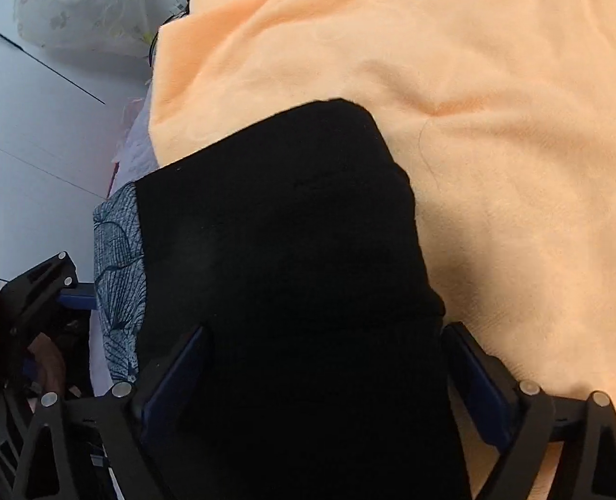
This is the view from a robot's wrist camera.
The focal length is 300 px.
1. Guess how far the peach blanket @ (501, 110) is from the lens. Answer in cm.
The distance between the lens and the peach blanket @ (501, 110) is 9.5 centimeters.
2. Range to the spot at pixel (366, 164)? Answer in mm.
Measured from the camera, the spot at pixel (366, 164) is 106 millimeters away.
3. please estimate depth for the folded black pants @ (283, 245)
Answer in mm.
The folded black pants @ (283, 245) lies at roughly 108 millimeters from the camera.
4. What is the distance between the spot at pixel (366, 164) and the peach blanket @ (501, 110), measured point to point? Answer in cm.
The segment joining the spot at pixel (366, 164) and the peach blanket @ (501, 110) has a length of 6.6 centimeters.
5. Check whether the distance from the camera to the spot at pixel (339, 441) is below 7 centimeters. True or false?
False
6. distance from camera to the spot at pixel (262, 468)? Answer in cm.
The camera sees the spot at pixel (262, 468) at a depth of 8.8 centimeters.
